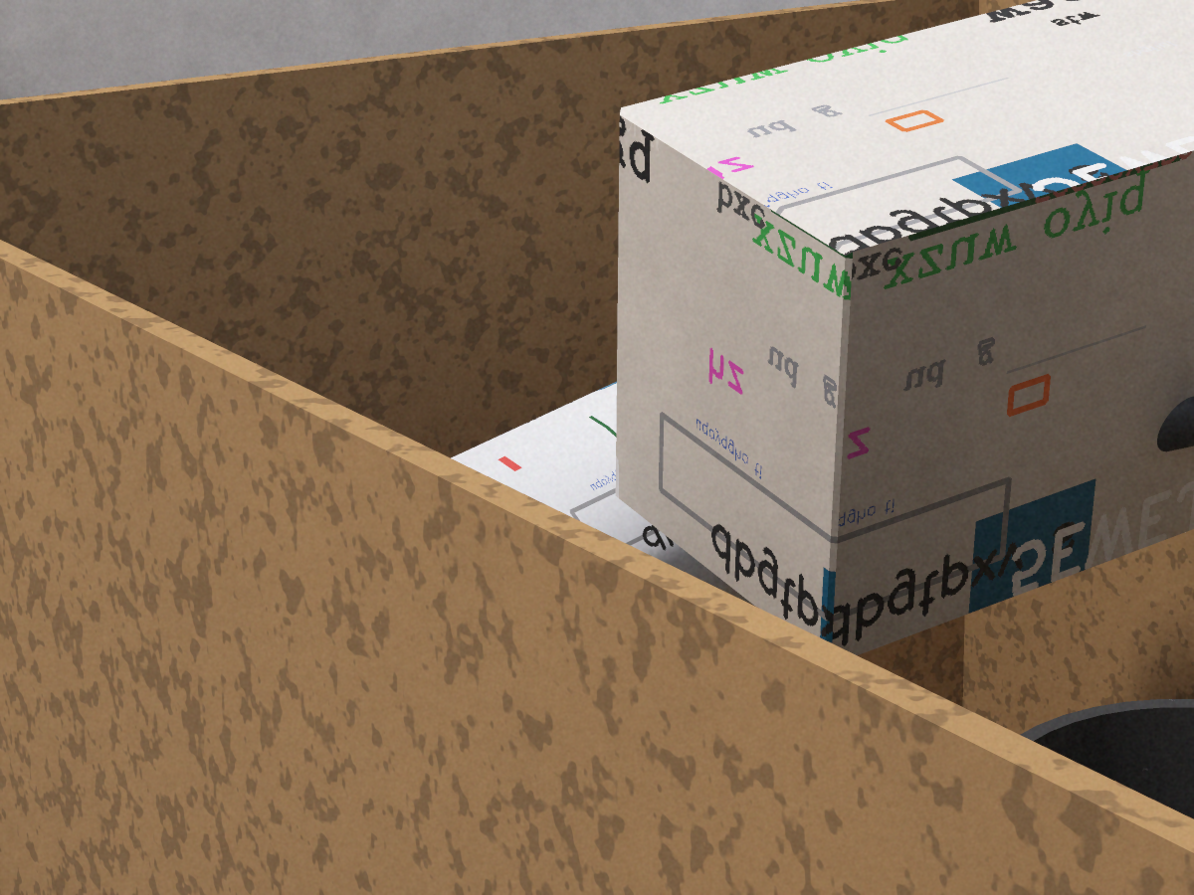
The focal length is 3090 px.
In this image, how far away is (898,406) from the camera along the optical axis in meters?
0.489

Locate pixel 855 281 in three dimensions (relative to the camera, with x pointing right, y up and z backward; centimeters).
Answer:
(3.9, 2.5, -47.1)

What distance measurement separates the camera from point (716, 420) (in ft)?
1.687

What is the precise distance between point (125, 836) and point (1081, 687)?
0.326 m

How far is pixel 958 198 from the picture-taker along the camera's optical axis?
0.485 metres

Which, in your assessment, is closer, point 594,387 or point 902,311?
point 902,311

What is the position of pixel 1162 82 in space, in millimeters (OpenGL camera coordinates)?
(96, 62, -525)

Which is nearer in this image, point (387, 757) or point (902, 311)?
point (387, 757)

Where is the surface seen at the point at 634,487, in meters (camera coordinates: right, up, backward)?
(0.007, -0.007, -0.544)

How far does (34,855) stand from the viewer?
513 mm

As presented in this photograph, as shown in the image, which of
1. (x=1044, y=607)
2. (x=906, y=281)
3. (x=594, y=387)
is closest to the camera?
(x=906, y=281)

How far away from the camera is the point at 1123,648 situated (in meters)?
0.725

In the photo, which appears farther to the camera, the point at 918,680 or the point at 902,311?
the point at 918,680

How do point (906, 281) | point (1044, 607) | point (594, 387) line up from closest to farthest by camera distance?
point (906, 281) < point (594, 387) < point (1044, 607)

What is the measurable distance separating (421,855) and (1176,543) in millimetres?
351

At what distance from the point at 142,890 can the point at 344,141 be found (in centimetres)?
21.9

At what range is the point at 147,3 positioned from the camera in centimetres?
281.4

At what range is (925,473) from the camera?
19.64 inches

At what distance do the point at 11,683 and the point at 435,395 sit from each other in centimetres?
18.4

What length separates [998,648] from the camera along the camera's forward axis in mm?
766

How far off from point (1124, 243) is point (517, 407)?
0.214m

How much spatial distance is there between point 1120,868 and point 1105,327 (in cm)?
24.6

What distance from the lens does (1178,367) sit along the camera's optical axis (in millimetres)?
523
